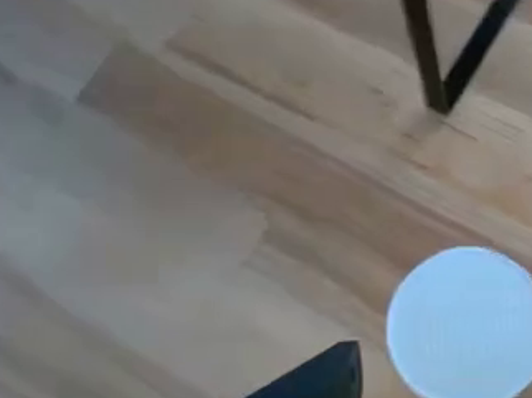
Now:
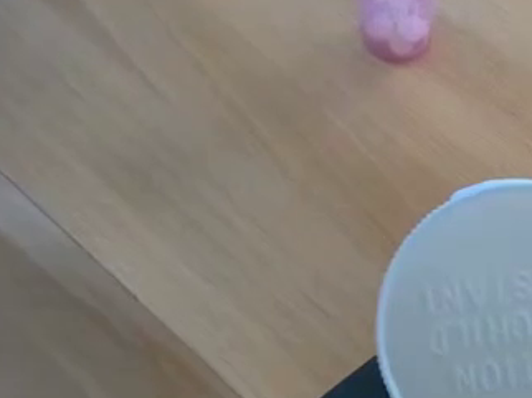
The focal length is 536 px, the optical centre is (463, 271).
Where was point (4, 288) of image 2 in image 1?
out of view
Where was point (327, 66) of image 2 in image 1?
out of view
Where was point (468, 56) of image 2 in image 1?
out of view
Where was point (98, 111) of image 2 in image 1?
out of view
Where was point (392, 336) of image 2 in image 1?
moved
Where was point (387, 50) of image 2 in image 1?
out of view
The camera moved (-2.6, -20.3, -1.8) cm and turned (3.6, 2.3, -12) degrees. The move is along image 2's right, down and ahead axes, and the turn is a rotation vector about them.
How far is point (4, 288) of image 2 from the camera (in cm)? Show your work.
Match in image 1: out of view, so can't triangulate
Depth by eye ≈ 28.8 cm
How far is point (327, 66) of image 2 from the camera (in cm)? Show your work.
Match in image 1: out of view, so can't triangulate
Depth by eye ≈ 17.2 cm
